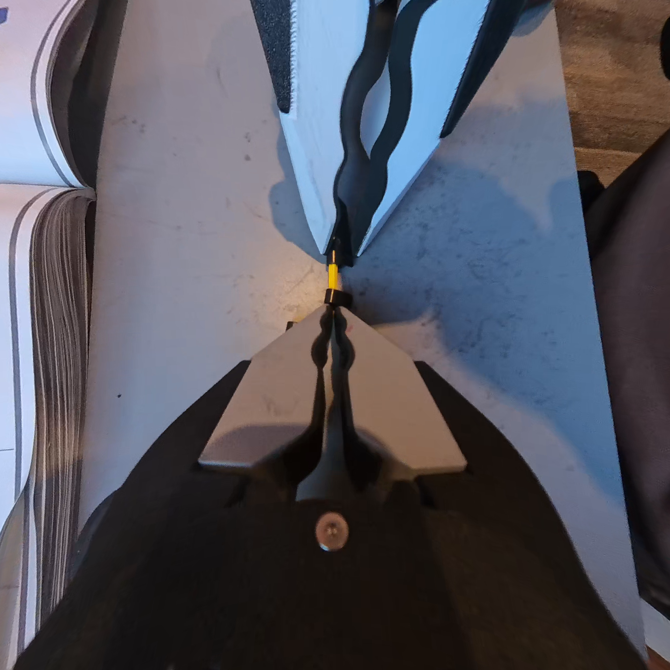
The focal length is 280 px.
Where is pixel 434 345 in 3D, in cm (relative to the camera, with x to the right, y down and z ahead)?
(5.6, 0.6, 15.8)

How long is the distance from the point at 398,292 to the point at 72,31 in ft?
0.707

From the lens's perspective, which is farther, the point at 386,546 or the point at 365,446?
the point at 365,446

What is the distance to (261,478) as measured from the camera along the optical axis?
2.48 inches

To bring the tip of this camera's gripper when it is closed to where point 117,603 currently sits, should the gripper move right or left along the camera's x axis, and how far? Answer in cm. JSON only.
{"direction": "left", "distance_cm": 3.2}

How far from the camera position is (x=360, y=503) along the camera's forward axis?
0.459 feet

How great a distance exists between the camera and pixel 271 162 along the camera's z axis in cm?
16.5

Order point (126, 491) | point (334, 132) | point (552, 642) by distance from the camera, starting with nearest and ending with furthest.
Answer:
point (552, 642), point (126, 491), point (334, 132)

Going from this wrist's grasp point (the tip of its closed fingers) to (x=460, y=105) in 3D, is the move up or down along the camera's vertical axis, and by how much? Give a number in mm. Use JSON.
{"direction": "up", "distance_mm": 77}

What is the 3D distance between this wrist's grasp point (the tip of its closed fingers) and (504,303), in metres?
0.101

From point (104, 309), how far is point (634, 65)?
1.951 metres

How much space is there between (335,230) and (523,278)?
119 millimetres

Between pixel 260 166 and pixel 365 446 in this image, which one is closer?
pixel 365 446

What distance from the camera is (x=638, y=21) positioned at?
115.6 centimetres

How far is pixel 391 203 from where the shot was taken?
0.133 meters

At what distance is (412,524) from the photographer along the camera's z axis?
5.1cm

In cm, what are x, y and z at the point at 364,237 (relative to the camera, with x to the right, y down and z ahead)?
(1.5, -5.1, 14.6)

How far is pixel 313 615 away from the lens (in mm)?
41

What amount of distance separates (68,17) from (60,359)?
6.33 inches

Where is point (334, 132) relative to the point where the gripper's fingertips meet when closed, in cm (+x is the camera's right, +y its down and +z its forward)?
(0.0, -6.3, -4.4)

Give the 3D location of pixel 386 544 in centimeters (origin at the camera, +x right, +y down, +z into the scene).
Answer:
(0.9, 3.6, 4.8)

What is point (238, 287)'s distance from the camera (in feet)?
0.498

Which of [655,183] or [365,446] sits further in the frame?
[655,183]

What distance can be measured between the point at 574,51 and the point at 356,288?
5.588ft

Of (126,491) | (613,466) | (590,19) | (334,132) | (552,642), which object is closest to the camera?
(552,642)

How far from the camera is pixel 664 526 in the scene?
0.148 metres

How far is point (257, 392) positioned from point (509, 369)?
0.144 meters
